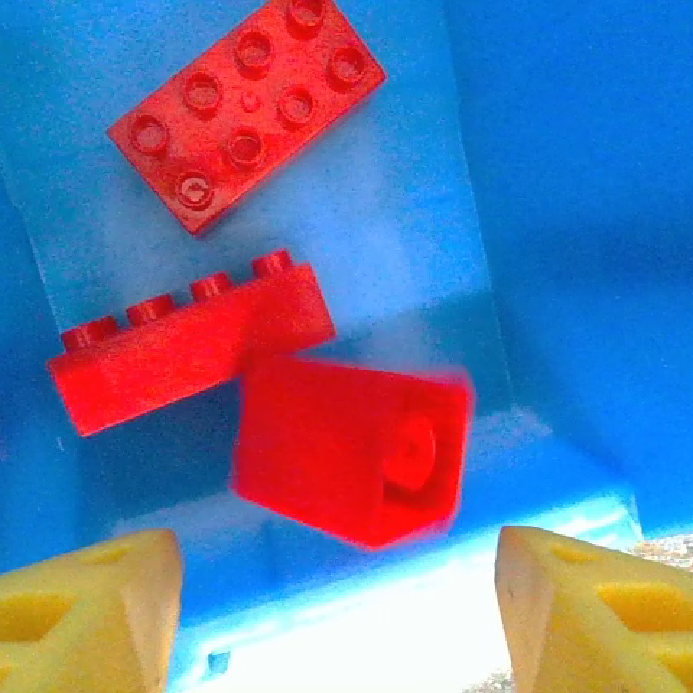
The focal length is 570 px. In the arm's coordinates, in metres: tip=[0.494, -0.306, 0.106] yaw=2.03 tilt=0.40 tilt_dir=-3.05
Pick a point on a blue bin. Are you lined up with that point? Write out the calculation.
Blue bin: pixel (546, 212)
Spot straight below the gripper: (326, 534)
Gap right in the picture ≈ 0.057 m
Gap up in the picture ≈ 0.064 m
Picture right, in the arm's axes = (cos(yaw), sin(yaw)) = (cos(2.03), sin(2.03)) = (-0.443, 0.896)
Picture up, in the arm's axes = (-sin(yaw), cos(yaw)) = (-0.896, -0.443)
Move = gap right × picture right + gap up × picture up = 0.057 × (-0.443, 0.896) + 0.064 × (-0.896, -0.443) = (-0.083, 0.023) m
Goal = tip + move = (0.494, -0.306) + (-0.083, 0.023) = (0.411, -0.283) m
Length of the move = √((-0.083)² + 0.023²) = 0.086 m
Lined up (within 0.02 m)? 0.086 ≥ 0.02, so no
